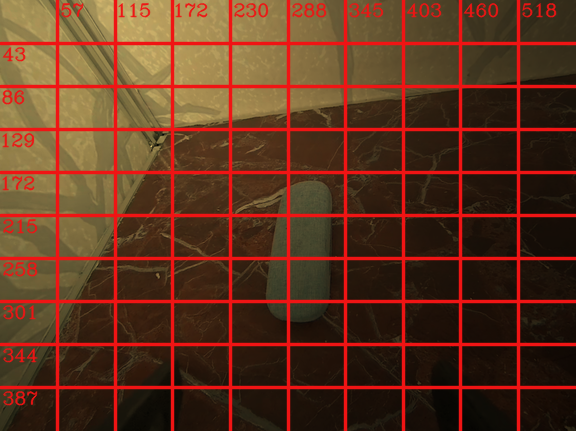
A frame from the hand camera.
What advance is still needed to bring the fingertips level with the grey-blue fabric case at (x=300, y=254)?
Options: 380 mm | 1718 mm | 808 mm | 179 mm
179 mm
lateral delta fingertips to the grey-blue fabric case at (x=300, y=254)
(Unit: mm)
Left 6 mm.
